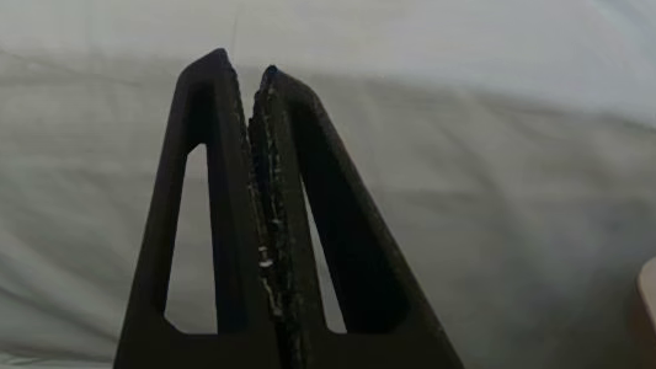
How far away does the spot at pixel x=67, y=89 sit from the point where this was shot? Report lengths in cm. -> Somewhere near 33.4 centimetres.
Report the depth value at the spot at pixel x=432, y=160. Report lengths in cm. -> Roughly 36.0 centimetres.
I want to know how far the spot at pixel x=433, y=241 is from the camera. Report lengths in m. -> Approximately 0.390 metres.
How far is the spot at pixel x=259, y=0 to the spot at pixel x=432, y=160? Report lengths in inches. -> Straight line: 4.1 inches.
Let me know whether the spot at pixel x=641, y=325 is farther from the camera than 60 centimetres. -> No.
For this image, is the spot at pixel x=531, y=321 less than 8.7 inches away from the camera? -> No.
